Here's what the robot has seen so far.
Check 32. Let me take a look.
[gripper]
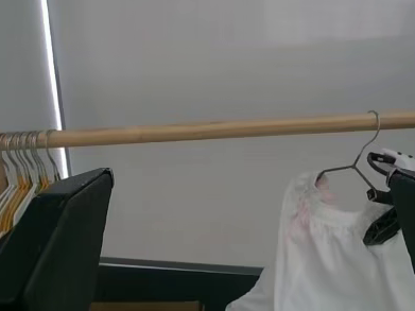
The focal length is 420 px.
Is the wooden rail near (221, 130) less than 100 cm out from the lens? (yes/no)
yes

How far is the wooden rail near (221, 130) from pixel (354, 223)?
25.2 cm

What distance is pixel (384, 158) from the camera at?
44.8 cm

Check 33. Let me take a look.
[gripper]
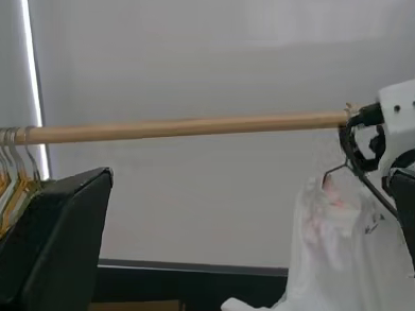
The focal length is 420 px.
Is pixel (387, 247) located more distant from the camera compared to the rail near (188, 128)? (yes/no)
no

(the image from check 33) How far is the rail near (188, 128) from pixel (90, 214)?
58.4 cm

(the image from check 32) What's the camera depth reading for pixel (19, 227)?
7.3 cm

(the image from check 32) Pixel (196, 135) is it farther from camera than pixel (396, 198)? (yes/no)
yes

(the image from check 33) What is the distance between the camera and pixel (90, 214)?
8.6 cm

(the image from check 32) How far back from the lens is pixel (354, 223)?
51.3 cm

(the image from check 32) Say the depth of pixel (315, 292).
52.0 cm

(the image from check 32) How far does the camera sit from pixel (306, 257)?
53.2 cm

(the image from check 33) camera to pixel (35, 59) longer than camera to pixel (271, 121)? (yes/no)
yes

